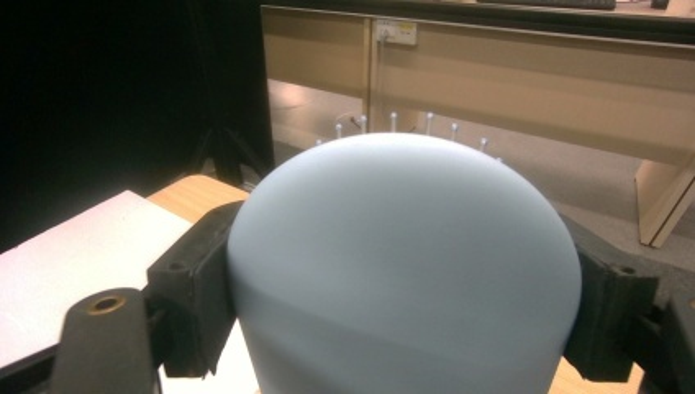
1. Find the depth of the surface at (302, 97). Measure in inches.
Approximately 105.4 in.
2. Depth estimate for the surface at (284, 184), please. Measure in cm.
Looks like 7.4 cm.
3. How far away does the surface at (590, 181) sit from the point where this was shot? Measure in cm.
Looks like 174.0 cm.
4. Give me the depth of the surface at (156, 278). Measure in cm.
Depth: 6.7 cm.
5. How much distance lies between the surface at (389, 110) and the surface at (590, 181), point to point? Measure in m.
Best guess: 1.056 m.
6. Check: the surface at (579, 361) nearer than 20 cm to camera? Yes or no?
Yes.
